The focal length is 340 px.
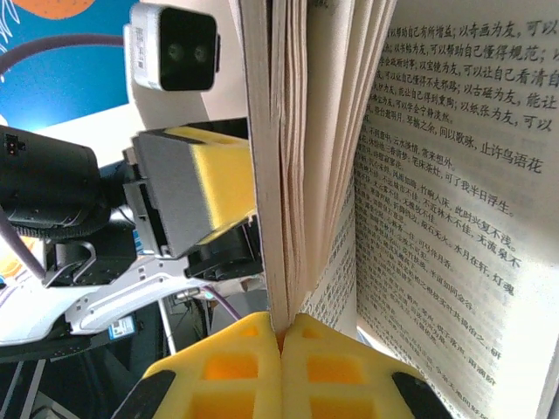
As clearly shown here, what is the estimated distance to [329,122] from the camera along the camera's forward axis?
0.08 metres

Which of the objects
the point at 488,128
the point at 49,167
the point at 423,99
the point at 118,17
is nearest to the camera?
the point at 488,128

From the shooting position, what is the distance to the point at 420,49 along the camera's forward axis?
10.7cm

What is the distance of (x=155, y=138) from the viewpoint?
14.1cm

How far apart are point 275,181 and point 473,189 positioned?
6.6cm

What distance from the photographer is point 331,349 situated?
2.80 inches

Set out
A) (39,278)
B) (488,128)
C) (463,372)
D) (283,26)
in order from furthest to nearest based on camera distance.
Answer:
1. (39,278)
2. (463,372)
3. (488,128)
4. (283,26)

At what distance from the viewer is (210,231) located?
137 millimetres

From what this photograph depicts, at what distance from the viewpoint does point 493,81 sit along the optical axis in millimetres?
87

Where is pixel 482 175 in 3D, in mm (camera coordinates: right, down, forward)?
(61, -10, 101)

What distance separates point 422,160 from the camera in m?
0.12

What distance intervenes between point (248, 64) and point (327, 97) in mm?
24

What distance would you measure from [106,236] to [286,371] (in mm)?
250

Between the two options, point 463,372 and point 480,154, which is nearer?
point 480,154

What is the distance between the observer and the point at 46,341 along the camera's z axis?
16.58 inches

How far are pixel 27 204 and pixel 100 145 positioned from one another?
48.6cm

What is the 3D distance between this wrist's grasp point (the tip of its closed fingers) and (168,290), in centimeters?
36.8

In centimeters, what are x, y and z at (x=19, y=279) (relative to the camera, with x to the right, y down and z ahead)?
(-25.5, 7.1, 33.5)

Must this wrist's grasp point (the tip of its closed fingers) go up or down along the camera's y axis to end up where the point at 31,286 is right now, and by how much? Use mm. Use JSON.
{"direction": "down", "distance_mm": 41}

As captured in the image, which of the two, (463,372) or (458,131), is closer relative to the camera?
(458,131)

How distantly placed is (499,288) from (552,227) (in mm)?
32

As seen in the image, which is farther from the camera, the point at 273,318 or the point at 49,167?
the point at 49,167

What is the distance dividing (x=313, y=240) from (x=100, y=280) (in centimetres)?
27.1

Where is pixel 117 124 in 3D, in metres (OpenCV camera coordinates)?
(-0.290, -0.152, 0.619)

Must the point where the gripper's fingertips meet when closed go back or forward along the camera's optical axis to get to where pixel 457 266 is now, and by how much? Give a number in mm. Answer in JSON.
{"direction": "forward", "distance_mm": 32}

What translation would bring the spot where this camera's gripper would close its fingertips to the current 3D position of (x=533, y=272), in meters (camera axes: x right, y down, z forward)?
(0.071, -0.016, 0.002)

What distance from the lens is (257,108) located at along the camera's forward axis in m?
0.07
